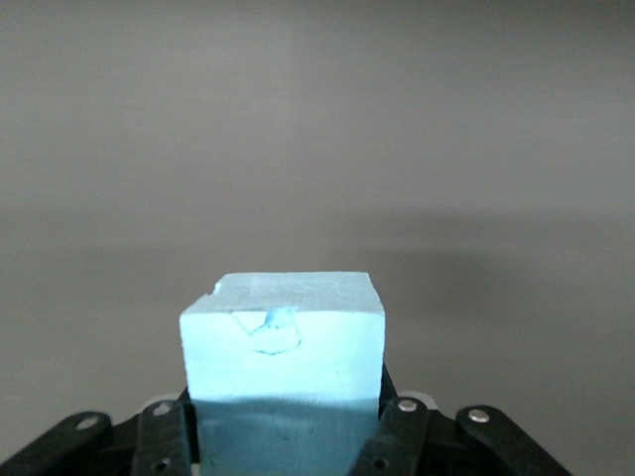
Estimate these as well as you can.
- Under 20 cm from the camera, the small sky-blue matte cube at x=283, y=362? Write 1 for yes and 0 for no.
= 1
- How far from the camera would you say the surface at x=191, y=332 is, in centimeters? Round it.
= 12
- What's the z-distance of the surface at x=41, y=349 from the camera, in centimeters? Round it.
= 49
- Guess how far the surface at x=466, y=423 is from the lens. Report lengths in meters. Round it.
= 0.10
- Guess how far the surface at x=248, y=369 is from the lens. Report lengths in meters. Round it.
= 0.12
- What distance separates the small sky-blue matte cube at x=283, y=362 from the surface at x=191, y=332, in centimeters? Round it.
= 3
